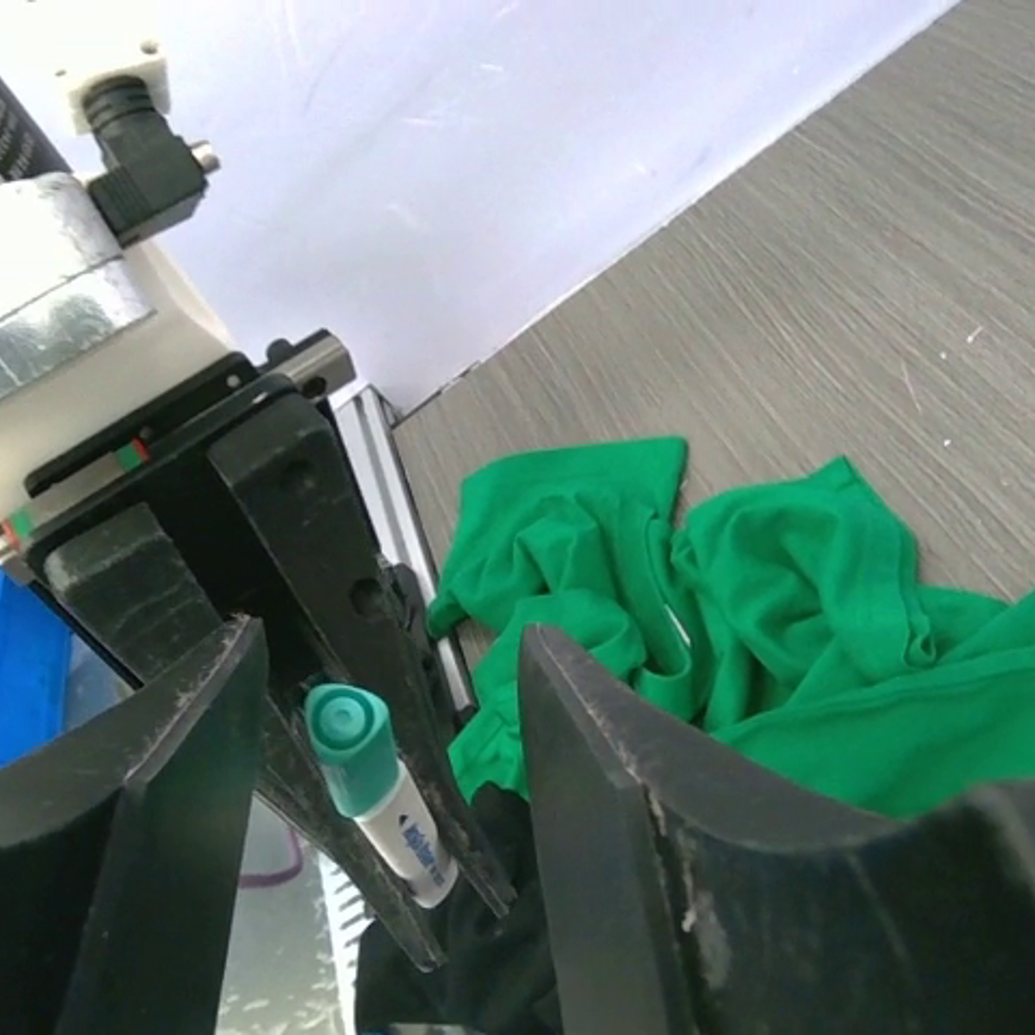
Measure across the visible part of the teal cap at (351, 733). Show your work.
Real size ≈ 2.5 cm
Edge pixels: (339, 685), (370, 808)
Size in pixels = √((370 − 339)² + (808 − 685)²) = 127 px
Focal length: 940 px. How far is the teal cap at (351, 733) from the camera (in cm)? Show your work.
Depth = focal length × real size ÷ size in pixels = 940 × 2.5 ÷ 127 = 18.5 cm
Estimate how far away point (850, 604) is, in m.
0.400
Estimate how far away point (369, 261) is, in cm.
71.4
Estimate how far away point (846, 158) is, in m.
0.597
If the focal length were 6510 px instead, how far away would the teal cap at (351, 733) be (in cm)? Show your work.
Depth = focal length × real size ÷ size in pixels = 6510 × 2.5 ÷ 127 = 128.1 cm
